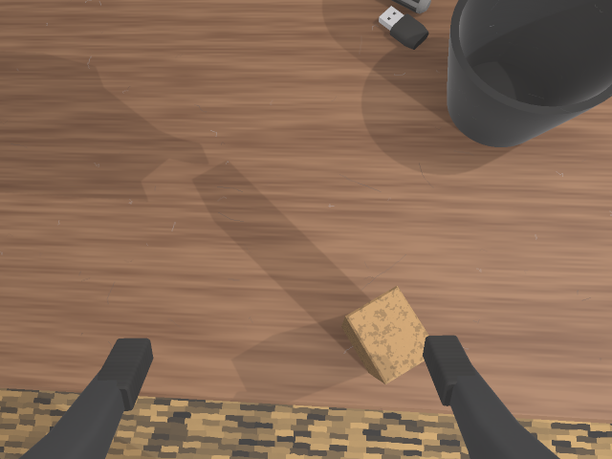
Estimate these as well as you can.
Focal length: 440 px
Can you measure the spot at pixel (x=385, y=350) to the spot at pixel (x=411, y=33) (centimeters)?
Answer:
~20.9cm
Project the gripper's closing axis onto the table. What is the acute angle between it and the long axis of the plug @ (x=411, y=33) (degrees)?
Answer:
~46°
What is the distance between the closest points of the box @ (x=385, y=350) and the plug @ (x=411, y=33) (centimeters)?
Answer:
~16.5cm
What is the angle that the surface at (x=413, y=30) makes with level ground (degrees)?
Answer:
~2°
